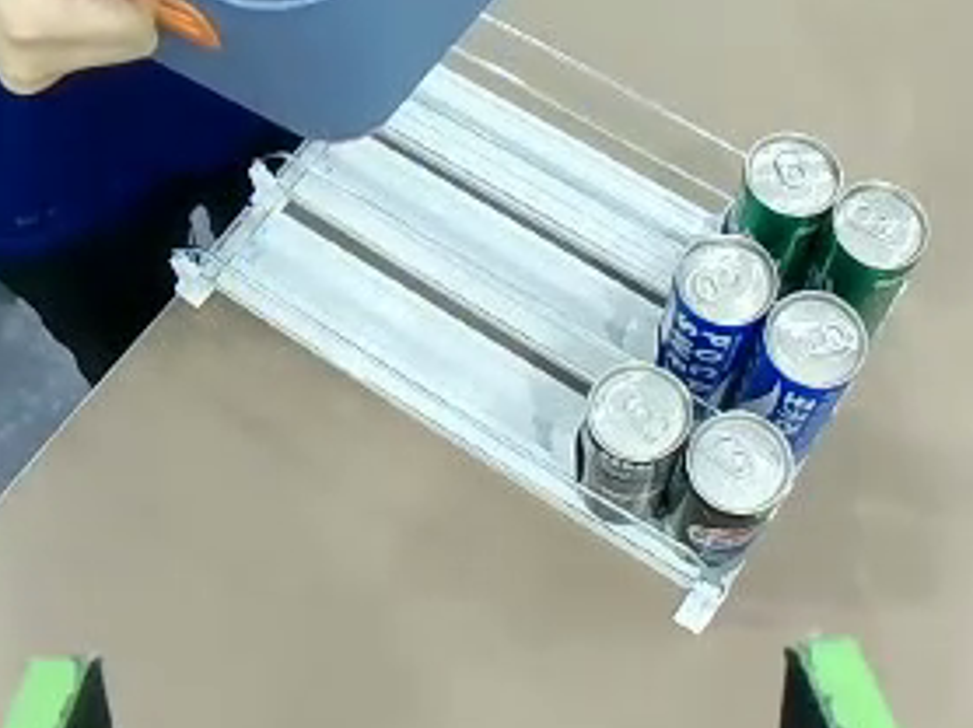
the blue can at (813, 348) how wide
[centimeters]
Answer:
5
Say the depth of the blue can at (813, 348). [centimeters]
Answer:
59
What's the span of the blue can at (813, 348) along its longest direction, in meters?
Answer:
0.07
